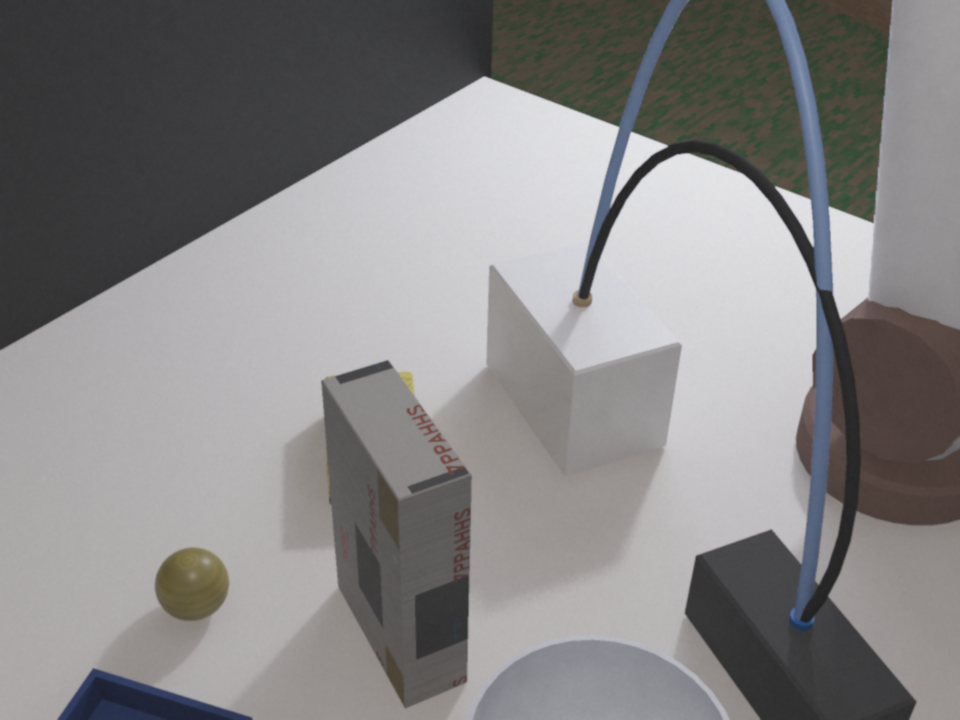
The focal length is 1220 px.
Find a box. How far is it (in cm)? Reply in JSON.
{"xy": [399, 529], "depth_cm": 58.7}
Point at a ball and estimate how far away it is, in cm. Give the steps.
Location: (192, 584)
Edge pixels: (154, 584), (229, 584)
Size in the image = 229 - 154 = 75 px
Real size ≈ 4.2 cm
Depth = focal length * real size / size in the image = 1220 * 4.2 / 75 = 68.3 cm
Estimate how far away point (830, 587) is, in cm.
63.1
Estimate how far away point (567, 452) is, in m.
0.806
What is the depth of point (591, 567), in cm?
76.2
